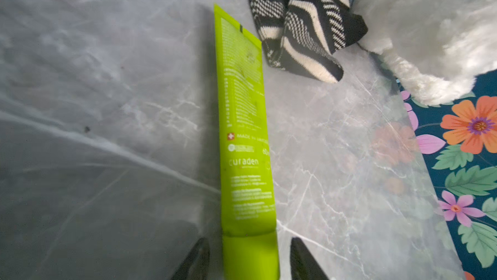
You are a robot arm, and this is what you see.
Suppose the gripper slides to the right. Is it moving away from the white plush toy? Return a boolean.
False
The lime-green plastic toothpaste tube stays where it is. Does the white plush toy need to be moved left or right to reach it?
Left.
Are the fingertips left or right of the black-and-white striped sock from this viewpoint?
Left.
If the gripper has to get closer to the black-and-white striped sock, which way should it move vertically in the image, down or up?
Up.
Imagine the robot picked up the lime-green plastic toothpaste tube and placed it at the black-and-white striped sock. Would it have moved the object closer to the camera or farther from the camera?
Farther.
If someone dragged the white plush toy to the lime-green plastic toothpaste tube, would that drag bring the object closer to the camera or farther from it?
Closer.
